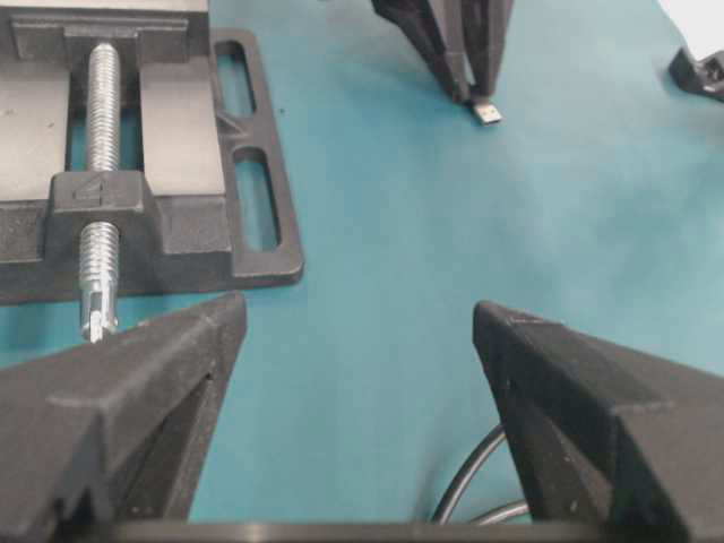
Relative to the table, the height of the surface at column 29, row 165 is 3.2 cm.
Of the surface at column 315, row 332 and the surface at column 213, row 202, the surface at column 213, row 202 is higher.
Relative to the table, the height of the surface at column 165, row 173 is 3.1 cm.
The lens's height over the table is 26.2 cm.
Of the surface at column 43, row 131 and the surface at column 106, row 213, the surface at column 106, row 213 is higher.
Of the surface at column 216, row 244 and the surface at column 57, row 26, the surface at column 216, row 244 is lower.
